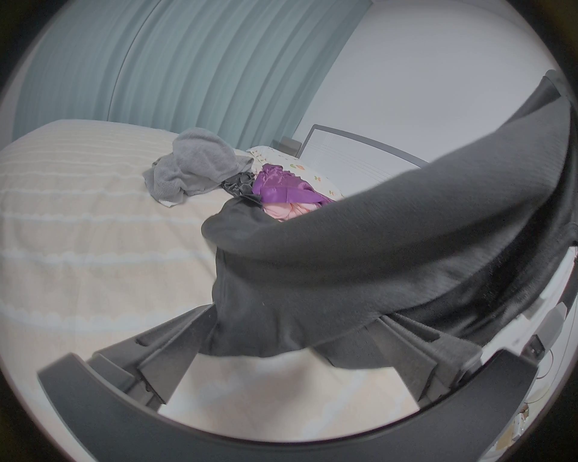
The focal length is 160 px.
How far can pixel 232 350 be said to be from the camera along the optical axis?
4.43 inches

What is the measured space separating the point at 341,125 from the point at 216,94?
40.50 inches

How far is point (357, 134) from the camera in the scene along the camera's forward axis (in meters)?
0.90

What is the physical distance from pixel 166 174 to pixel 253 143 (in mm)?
1438

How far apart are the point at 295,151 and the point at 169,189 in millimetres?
1301

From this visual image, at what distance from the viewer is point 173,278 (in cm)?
14.5

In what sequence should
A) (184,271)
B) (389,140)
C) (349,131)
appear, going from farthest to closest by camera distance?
(349,131) → (389,140) → (184,271)

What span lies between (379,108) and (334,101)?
47.6 cm

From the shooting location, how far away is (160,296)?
121 millimetres

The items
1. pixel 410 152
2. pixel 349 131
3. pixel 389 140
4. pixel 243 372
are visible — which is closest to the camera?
pixel 243 372

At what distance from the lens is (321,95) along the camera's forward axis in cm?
118.7

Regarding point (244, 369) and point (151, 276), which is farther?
point (151, 276)

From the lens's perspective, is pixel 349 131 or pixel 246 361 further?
pixel 349 131

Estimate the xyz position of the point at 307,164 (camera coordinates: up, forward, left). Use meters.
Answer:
(0.547, 1.211, -0.156)

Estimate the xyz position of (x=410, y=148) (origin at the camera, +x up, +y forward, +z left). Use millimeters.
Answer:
(436, 627, -645)

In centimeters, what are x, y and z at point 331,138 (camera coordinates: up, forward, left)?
(69.0, 103.8, -32.4)

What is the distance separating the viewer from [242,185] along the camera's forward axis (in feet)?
1.29

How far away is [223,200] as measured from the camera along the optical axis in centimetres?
33.9

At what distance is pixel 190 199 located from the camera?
0.922 feet

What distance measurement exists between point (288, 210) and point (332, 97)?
138.2 cm

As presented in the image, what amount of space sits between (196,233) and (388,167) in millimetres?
918

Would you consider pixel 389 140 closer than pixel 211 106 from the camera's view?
Yes

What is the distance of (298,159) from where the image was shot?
123.1 centimetres
